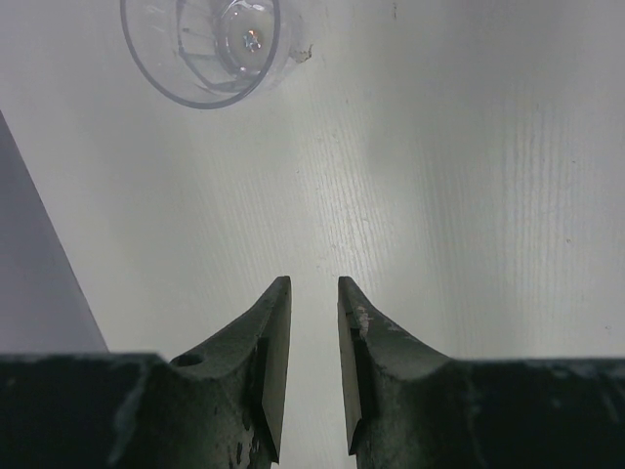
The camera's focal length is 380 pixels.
How much distance separates the camera from point [428, 230], in centimetres? Answer: 29.1 cm or so.
Is point [492, 342] farther from the camera than point [144, 302], or is it the other way around? Answer: It would be point [144, 302].
Find the depth of point [26, 420]. Report lengths in centimetres. Answer: About 3.1 cm.
depth from camera for point [444, 127]
Report lengths in centimetres. Answer: Close to 26.3 cm.
How much distance separates the camera from point [172, 34], in centimetres? Answer: 22.0 cm, roughly.
I'd like the distance from the camera to point [525, 35]. Report lengths in centimetres. Answer: Depth: 23.6 cm.
Roughly how far is point [492, 342] from point [525, 35] in the actual scene, in centimetres? Answer: That's roughly 22.9 cm.
